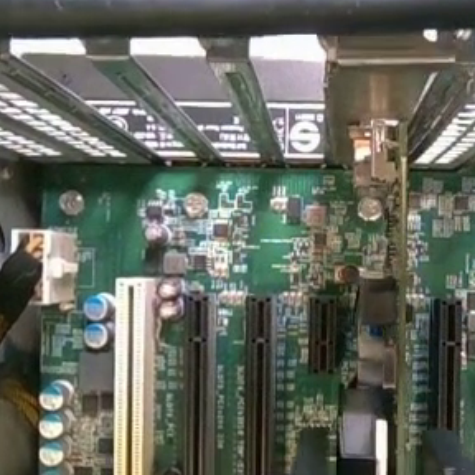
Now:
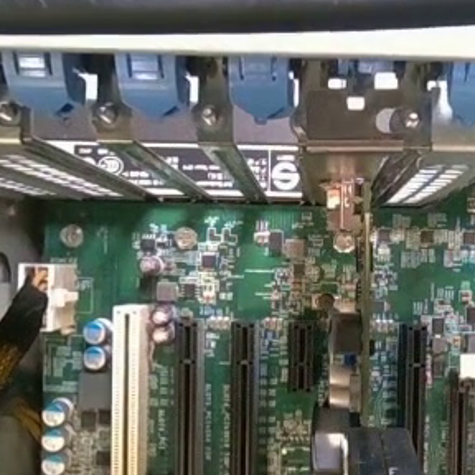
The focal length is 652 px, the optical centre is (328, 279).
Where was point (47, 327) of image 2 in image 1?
[42, 299]
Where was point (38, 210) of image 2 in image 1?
[36, 175]
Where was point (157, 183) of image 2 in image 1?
[164, 145]
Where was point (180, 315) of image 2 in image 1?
[190, 289]
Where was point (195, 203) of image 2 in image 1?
[206, 167]
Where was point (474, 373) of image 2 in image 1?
out of view
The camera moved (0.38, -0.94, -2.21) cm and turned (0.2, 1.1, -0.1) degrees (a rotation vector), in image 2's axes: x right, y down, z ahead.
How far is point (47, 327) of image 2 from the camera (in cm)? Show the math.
Same point in image 1: (42, 299)
Lens distortion: small
With the camera's turn undone = (42, 299) rotated by (-0.2, -1.1, 0.1) degrees = (27, 301)
Shift in y = 301 − 327 = -26 px
Pixels from centre = 301 − 279 = 22 px
Depth = (focal length × move down − pixels from centre × move ahead) ÷ shift = (652 × (-0.94) − 22 × (-2.21)) ÷ (-26) = (-612.88 − (-48.62)) ÷ (-26) = -564.26 ÷ (-26) = 21.7 cm
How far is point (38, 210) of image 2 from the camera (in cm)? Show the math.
Same point in image 1: (36, 175)
Lens distortion: small
With the camera's turn undone = (36, 175) rotated by (-0.2, -1.1, 0.1) degrees = (21, 176)
Shift in y = 176 − 210 = -34 px
Pixels from centre = 176 − 279 = -103 px
Depth = (focal length × move down − pixels from centre × move ahead) ÷ shift = (652 × (-0.94) − (-103) × (-2.21)) ÷ (-34) = (-612.88 − 227.63) ÷ (-34) = -840.51 ÷ (-34) = 24.7 cm
